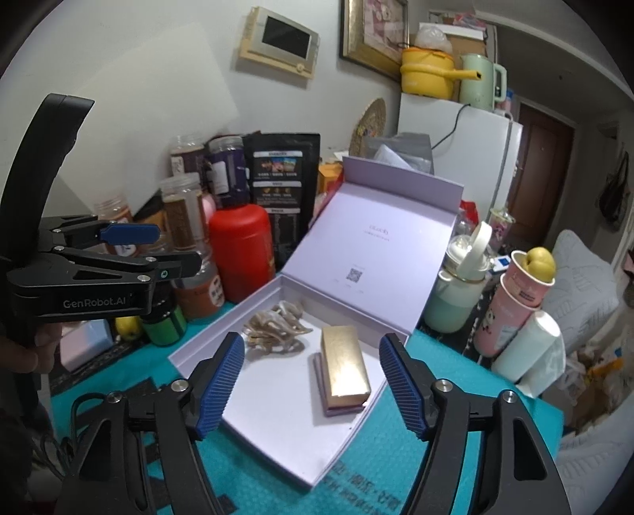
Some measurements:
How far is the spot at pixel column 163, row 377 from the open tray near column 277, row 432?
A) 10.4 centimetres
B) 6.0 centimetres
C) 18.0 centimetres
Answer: C
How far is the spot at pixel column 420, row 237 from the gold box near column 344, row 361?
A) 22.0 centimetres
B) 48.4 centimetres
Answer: A
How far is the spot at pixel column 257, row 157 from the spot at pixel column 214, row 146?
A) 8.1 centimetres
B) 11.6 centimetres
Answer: A
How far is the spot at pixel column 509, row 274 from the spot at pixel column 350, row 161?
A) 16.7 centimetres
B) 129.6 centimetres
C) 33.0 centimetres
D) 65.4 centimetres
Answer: C
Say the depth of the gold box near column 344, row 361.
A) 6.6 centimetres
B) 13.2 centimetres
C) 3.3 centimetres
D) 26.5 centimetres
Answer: D
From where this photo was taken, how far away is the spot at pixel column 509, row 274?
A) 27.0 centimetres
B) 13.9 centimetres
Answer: A
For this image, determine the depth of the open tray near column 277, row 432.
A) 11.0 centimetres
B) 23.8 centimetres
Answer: B
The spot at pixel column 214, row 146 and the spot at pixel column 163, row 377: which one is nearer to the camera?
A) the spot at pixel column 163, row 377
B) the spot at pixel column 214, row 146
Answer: A
